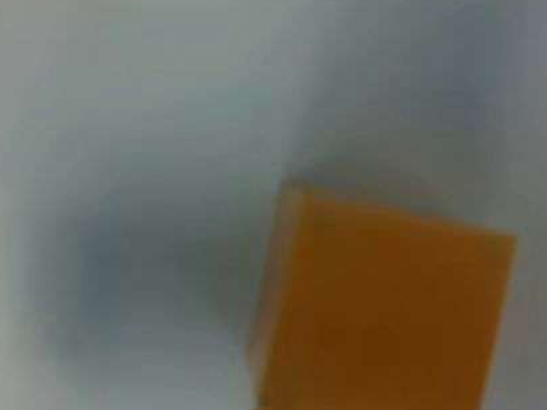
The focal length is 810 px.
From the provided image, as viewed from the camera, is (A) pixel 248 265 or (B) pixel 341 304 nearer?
(B) pixel 341 304

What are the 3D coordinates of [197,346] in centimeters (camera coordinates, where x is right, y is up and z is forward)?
(-1.7, -3.3, 18.7)

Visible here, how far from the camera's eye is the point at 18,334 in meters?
0.184

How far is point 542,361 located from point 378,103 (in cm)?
7.1

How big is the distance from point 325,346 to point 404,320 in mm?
15

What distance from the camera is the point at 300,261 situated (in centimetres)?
14.2

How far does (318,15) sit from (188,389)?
9.0 centimetres

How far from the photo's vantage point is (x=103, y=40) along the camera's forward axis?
0.181 meters

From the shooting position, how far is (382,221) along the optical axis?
143 mm

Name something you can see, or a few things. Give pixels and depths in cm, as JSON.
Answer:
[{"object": "orange cube", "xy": [384, 324], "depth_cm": 14.4}]

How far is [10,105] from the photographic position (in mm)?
181

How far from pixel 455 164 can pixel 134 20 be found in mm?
79

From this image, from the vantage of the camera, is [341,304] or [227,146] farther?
[227,146]

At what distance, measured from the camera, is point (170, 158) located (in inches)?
7.25

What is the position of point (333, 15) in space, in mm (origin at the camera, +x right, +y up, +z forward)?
(13, 42, 184)

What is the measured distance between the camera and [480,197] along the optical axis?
0.190 meters

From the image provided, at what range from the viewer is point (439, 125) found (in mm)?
188
